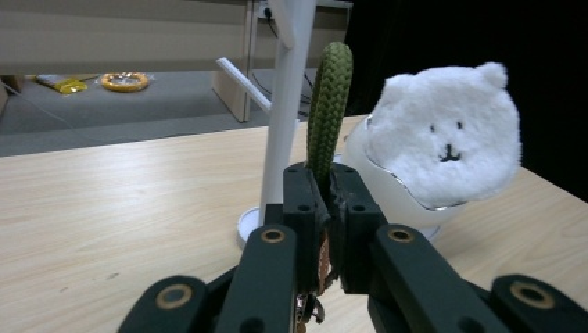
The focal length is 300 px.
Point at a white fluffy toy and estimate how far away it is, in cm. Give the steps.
Position in the image: (444, 142)
Edges: (367, 145), (518, 128)
Apparent size = √((518 − 367)² + (145 − 128)²) = 152 px
Real size ≈ 14.1 cm
Depth = focal length × real size / apparent size = 300 × 14.1 / 152 = 27.8 cm
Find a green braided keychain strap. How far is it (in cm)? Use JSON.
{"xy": [336, 67], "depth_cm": 8.9}
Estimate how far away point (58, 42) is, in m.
1.18
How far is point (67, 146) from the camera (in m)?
1.36
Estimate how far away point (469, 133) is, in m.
0.28
